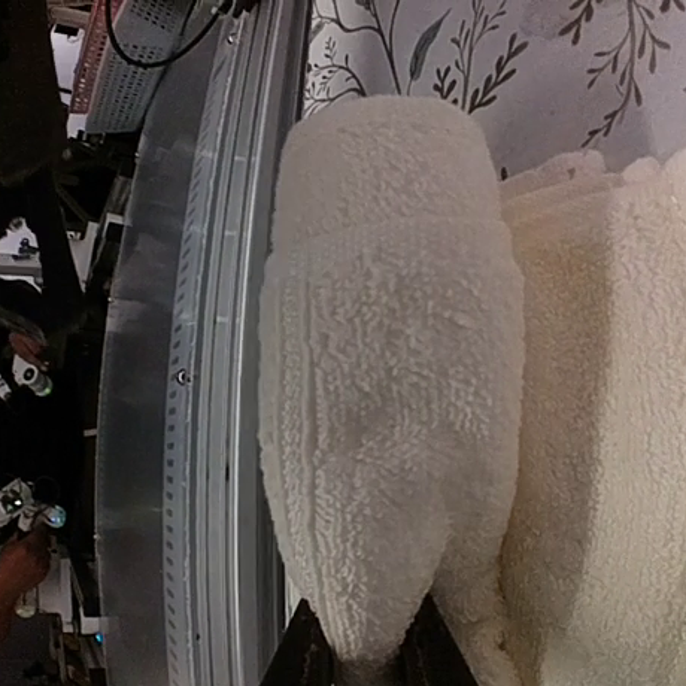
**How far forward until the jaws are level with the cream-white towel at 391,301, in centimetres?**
roughly 0.8 cm

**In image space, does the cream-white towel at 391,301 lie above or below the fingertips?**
above

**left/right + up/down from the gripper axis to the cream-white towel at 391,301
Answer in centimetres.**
0.3 cm to the right / 6.2 cm up

